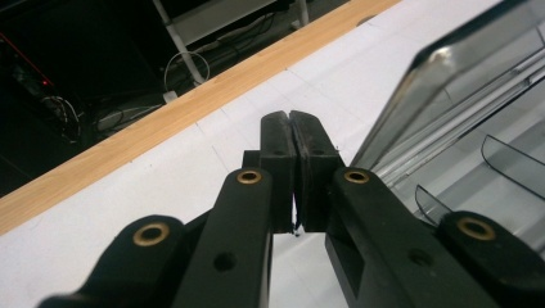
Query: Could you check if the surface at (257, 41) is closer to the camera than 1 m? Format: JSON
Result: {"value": false}
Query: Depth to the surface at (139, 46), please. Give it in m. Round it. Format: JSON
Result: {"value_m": 1.40}
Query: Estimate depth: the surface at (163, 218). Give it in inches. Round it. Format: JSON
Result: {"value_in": 3}
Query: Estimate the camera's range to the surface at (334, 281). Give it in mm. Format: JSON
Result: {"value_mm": 169}
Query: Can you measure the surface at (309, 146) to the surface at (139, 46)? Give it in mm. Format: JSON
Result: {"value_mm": 1566}
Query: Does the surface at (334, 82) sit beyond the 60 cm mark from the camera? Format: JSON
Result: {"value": false}
